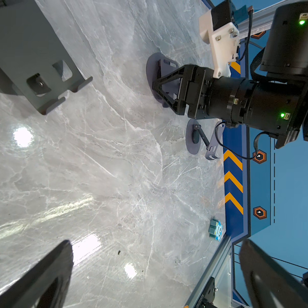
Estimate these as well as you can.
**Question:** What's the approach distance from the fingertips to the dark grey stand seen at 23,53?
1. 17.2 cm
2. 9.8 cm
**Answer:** 2

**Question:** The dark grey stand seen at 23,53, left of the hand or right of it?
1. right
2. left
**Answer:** 2

